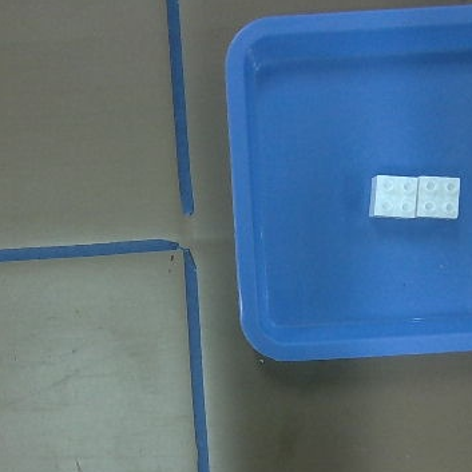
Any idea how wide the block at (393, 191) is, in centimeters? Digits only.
3.5
